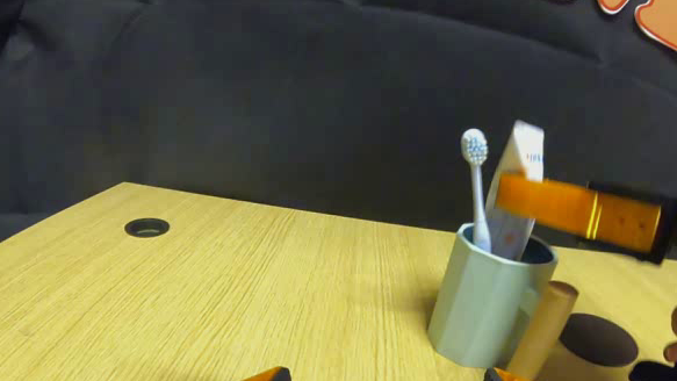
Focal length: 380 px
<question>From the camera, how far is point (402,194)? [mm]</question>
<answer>522 mm</answer>
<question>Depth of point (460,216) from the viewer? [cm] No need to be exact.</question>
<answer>52 cm</answer>
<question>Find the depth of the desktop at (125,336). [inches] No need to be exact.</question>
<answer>9 in</answer>
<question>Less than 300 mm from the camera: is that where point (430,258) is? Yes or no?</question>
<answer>no</answer>
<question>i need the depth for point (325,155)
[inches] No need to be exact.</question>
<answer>20 in</answer>
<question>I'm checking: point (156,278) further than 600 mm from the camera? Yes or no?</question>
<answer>no</answer>
